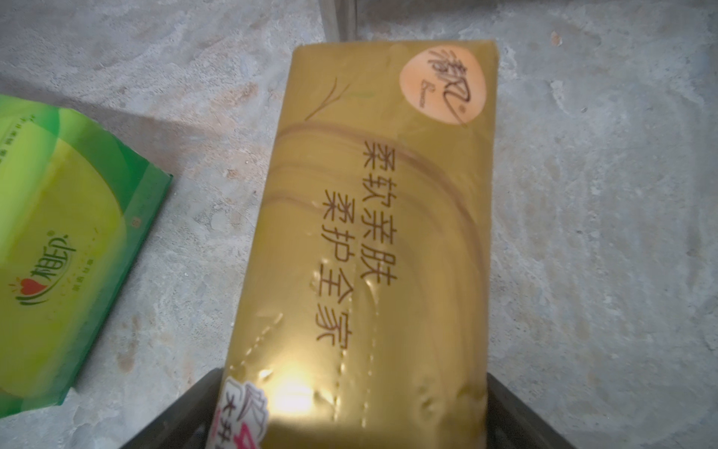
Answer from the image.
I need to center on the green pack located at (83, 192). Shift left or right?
left

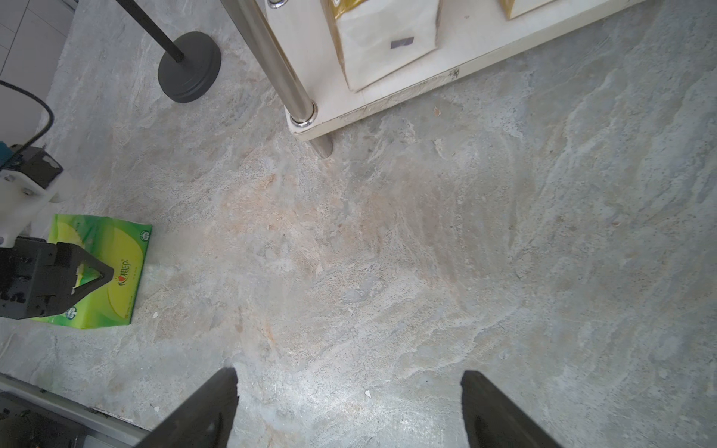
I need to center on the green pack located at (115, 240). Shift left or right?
left

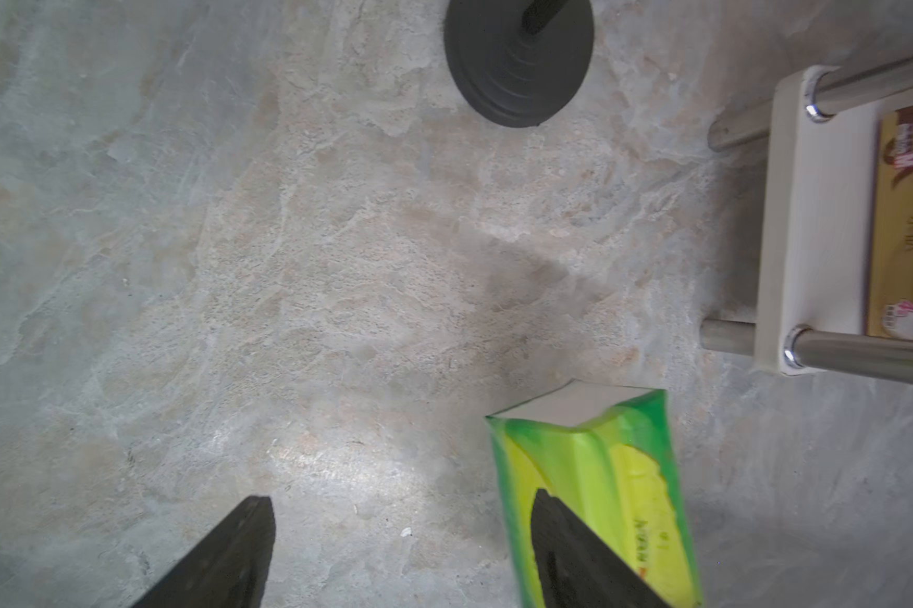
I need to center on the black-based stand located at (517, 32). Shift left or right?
right

